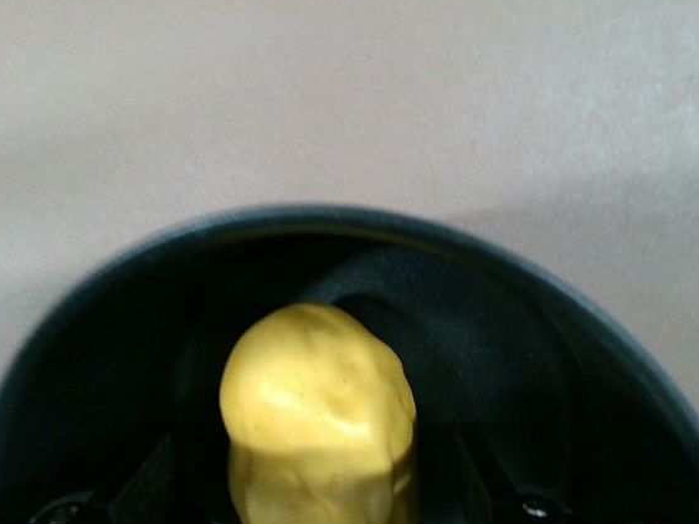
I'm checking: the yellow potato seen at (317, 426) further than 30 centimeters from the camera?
no
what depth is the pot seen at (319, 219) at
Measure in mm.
84 millimeters
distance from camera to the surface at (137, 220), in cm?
18.3 centimeters
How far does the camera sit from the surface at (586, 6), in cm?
15.4 centimeters
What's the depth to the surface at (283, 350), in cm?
13.6 centimeters
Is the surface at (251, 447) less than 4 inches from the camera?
no
